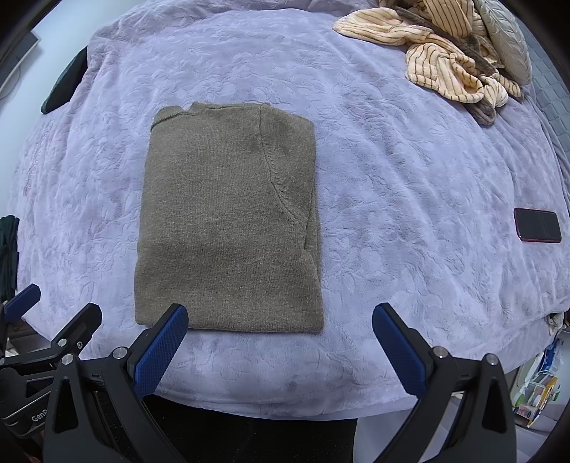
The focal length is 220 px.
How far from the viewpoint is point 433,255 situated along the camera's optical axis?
0.241 metres

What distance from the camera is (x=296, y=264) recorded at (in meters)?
0.203

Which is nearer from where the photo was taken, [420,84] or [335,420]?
[335,420]

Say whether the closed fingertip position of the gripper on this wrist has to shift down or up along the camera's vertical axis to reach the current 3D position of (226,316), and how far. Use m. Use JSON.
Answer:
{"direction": "down", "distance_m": 0.035}

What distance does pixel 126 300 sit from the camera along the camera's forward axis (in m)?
0.240

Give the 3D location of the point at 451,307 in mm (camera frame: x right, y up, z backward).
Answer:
(238, -90, -227)

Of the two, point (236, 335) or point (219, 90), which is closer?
point (236, 335)

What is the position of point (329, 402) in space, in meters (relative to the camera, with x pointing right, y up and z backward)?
(0.061, -0.197, -0.213)

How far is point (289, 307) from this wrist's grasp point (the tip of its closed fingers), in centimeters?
8.3

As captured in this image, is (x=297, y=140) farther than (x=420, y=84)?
No

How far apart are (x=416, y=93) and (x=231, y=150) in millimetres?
373

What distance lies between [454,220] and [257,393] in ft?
1.170

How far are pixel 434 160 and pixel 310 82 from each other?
235 millimetres

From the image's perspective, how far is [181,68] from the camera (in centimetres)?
29.6

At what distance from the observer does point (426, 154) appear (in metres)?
0.268

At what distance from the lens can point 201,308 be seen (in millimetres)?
205

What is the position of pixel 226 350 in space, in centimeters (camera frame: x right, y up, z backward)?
(-5.9, -11.9, -21.9)

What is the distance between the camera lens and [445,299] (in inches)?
9.05

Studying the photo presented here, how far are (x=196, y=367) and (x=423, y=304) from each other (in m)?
0.291

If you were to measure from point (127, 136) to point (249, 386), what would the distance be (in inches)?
16.70

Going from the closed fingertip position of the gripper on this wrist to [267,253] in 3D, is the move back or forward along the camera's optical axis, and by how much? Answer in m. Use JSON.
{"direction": "forward", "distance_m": 0.084}

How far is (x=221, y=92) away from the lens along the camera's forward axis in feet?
0.936

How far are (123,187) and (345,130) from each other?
0.339 meters

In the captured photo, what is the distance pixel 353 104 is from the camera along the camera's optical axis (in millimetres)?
282

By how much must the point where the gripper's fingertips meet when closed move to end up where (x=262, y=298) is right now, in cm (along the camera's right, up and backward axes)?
(-1.8, -1.8, -8.3)
